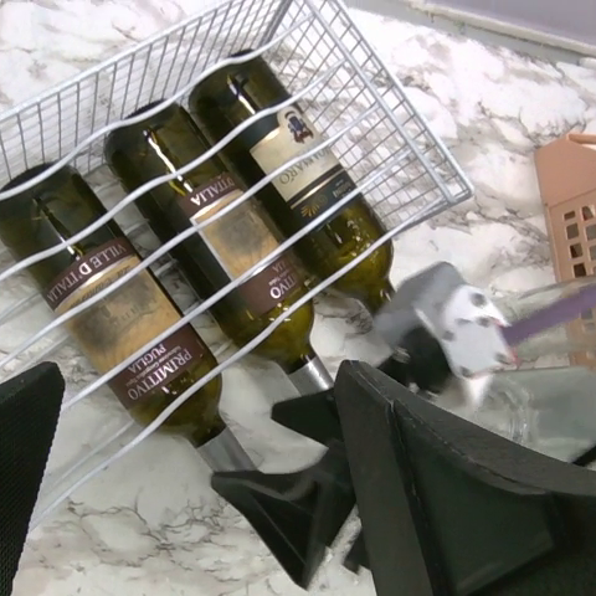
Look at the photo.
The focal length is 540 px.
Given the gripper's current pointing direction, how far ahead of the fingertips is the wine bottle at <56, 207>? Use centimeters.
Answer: About 19.5 centimeters
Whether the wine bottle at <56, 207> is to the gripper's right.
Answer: No
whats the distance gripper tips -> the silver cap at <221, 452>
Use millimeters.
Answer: About 248 millimeters
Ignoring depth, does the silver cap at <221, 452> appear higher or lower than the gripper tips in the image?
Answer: Lower
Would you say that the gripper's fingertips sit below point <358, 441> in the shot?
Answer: No
